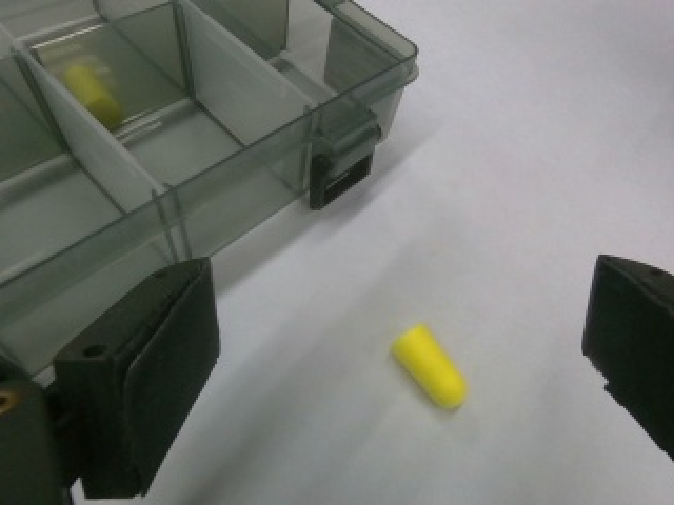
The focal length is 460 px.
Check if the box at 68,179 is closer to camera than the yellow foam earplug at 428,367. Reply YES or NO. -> NO.
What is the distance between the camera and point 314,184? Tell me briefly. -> Point 314,184 sits 0.147 m from the camera.
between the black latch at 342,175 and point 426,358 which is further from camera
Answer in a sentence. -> Of the pair the black latch at 342,175 and point 426,358, the one farther out is the black latch at 342,175.
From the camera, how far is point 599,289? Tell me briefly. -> Along the camera's viewing axis, point 599,289 is 0.080 m out.
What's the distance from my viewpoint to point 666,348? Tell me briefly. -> The camera depth at point 666,348 is 0.067 m.
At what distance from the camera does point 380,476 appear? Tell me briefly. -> Point 380,476 has a depth from the camera of 0.121 m.
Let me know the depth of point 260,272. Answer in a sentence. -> Seen from the camera, point 260,272 lies at a depth of 0.147 m.
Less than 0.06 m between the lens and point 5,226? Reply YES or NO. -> NO.
